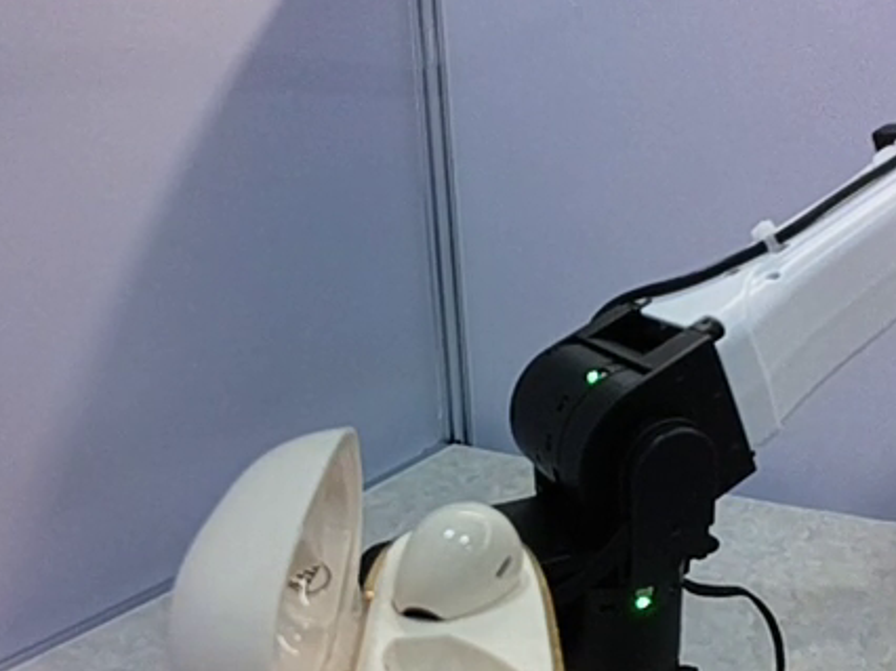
**how far away is the white lid located at (266, 619) from the pale earbud located at (461, 562)**
About 24 millimeters

**Quick one: is the pale earbud located at (461, 562) under 30 millimeters wide? (yes/no)**
Yes

